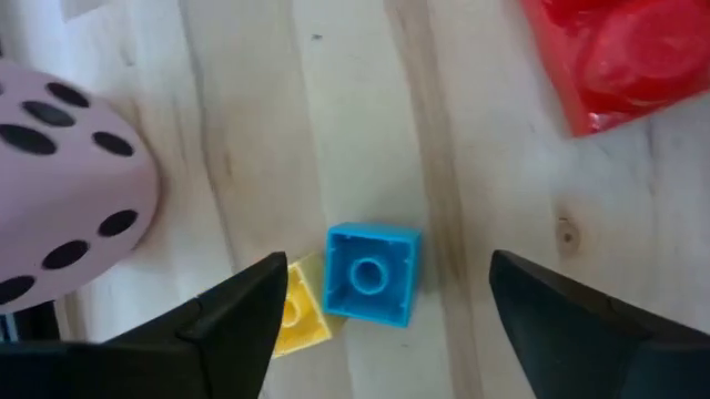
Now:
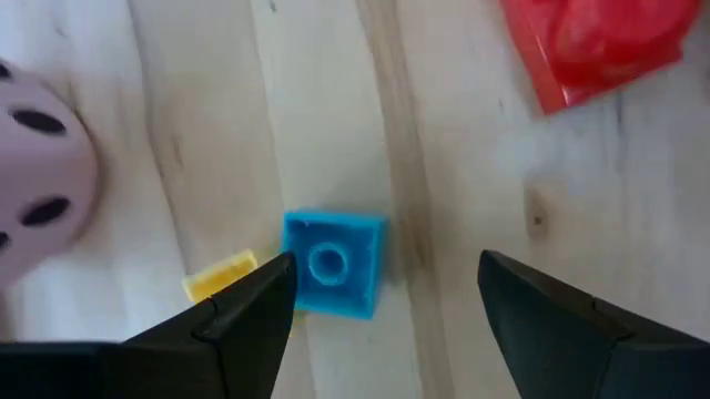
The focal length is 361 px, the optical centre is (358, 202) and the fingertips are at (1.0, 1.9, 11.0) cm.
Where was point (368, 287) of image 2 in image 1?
[405, 297]
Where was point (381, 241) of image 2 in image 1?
[417, 254]
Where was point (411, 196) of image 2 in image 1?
[444, 211]
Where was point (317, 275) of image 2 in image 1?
[358, 285]
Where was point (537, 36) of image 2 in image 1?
[566, 67]
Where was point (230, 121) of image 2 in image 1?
[277, 140]
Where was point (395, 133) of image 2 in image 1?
[429, 152]
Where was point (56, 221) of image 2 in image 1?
[125, 231]
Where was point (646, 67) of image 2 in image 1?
[676, 96]
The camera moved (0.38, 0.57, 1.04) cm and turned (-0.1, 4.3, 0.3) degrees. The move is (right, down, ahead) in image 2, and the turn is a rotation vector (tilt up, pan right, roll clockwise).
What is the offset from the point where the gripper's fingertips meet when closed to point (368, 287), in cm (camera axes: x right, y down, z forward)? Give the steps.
In image 1: (405, 297)
Lens distortion: small
Corrected for the turn = (405, 297) rotated by (0.1, -4.3, -0.3) degrees = (378, 295)
Disparity in x = 378 - 368 = 10 px
Pixels from centre = 378 - 358 = 20 px
Depth = (focal length × move right - pixels from centre × move ahead) / disparity = (361 × 0.38 - 20 × 1.04) / 10 = (137.18 - 20.8) / 10 = 116.38 / 10 = 11.6 cm
Right of the camera = (x - centre x) × depth / focal length = (368 - 358) × 11.6 / 361 = 0.3 cm
Down from the camera = (y - centre y) × depth / focal length = (287 - 202) × 11.6 / 361 = 2.7 cm
From the fingertips = (right, down, depth) - fingertips = (0.3, 2.7, 11.6) - (1.0, 1.9, 11.0) = (-0.7, 0.8, 0.6) cm
Is that point where the fingertips would close? yes
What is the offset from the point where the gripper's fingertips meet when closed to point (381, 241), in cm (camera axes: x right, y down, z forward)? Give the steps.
In image 1: (417, 254)
Lens distortion: small, but the parallax is too slight for a reliable depth
Depth by eye ≈ 11.8 cm
Right of the camera = (x - centre x) × depth / focal length = (381 - 358) × 11.8 / 361 = 0.8 cm
Down from the camera = (y - centre y) × depth / focal length = (241 - 202) × 11.8 / 361 = 1.3 cm
From the fingertips = (right, down, depth) - fingertips = (0.8, 1.3, 11.8) - (1.0, 1.9, 11.0) = (-0.2, -0.6, 0.8) cm
Is that point where the fingertips would close? maybe
